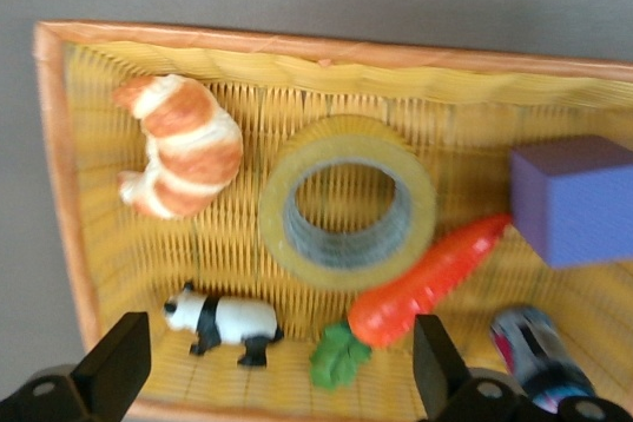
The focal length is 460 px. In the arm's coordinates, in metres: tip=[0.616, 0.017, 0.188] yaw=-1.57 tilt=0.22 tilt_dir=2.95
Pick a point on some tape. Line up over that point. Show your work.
Tape: at (362, 258)
Where the gripper would land: (306, 178)
Gap right in the image ≈ 0.039 m
Gap up in the image ≈ -0.046 m
Image right, in the arm's axes = (cos(yaw), sin(yaw)) = (cos(-1.57), sin(-1.57)) = (0.001, -1.000)
Image up, in the arm's axes = (-sin(yaw), cos(yaw)) = (1.000, 0.001)
Move = gap right × image right + gap up × image up = 0.039 × (0.001, -1.000) + (-0.046) × (1.000, 0.001) = (-0.046, -0.039) m
Target = tip + move = (0.616, 0.017) + (-0.046, -0.039) = (0.570, -0.022) m
Distance to move = √((-0.046)² + (-0.039)²) = 0.060 m
Lined up before moving (within 0.02 m)? 0.060 ≥ 0.02, so no
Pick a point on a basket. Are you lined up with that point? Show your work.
Basket: at (462, 105)
Where the gripper would land: (306, 178)
Gap right in the image ≈ 0.108 m
Gap up in the image ≈ 0.055 m
Image right, in the arm's axes = (cos(yaw), sin(yaw)) = (cos(-1.57), sin(-1.57)) = (0.001, -1.000)
Image up, in the arm's axes = (-sin(yaw), cos(yaw)) = (1.000, 0.001)
Move = gap right × image right + gap up × image up = 0.108 × (0.001, -1.000) + 0.055 × (1.000, 0.001) = (0.055, -0.108) m
Target = tip + move = (0.616, 0.017) + (0.055, -0.108) = (0.671, -0.091) m
Distance to move = √(0.055² + (-0.108)²) = 0.121 m
Lined up (within 0.02 m)? 0.121 ≥ 0.02, so no
